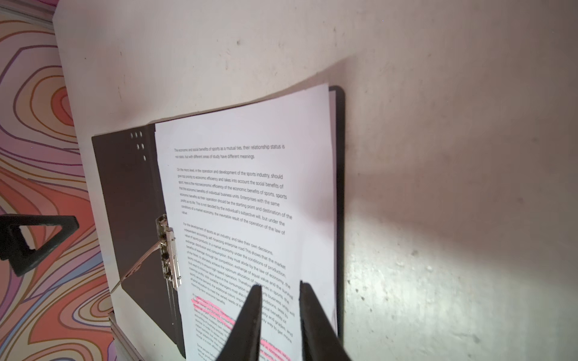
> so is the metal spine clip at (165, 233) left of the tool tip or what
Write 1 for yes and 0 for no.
1
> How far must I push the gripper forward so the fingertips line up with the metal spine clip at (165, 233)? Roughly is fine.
15 centimeters in the pointing direction.
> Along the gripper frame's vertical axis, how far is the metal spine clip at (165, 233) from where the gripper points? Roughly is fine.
Go 9 centimeters down.
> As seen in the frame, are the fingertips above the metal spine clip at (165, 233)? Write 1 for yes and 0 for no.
0.
